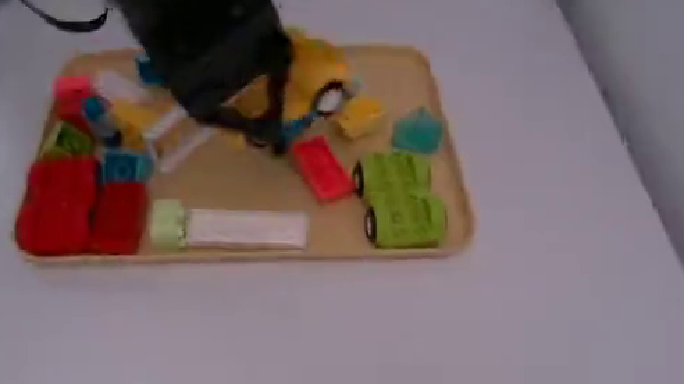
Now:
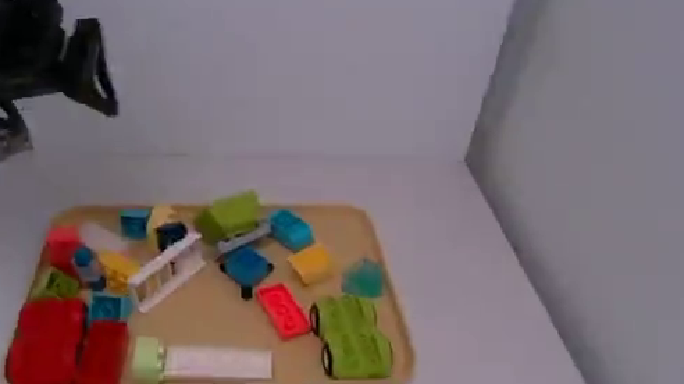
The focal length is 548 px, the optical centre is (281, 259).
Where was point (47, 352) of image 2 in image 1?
[58, 216]
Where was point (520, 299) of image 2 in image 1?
[606, 158]
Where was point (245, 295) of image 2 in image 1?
[278, 151]
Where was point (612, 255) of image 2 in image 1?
out of view
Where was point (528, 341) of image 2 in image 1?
[612, 207]
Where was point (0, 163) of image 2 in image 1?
[5, 5]
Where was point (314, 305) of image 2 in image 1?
[359, 163]
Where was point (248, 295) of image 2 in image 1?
[281, 151]
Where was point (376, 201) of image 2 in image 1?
[436, 40]
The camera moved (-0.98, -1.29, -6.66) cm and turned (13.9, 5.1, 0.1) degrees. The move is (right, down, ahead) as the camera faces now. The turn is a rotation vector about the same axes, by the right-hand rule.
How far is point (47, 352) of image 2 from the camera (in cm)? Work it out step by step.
Same point in image 1: (58, 216)
Lens distortion: small
Corrected for the turn = (58, 216) rotated by (-13.9, -5.1, -0.1) degrees = (-4, 351)
Shift in x = -4 - 47 = -51 px
Pixels from centre = -4 - 281 = -285 px
Depth = (focal length × move right - pixels from centre × move ahead) / shift = (548 × (-0.98) - (-285) × (-6.66)) / (-51) = (-537.04 - 1898.1) / (-51) = -2435.14 / (-51) = 47.7 cm
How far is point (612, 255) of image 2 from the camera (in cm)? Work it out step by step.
Same point in image 1: out of view, so can't triangulate
Depth by eye ≈ 52.5 cm
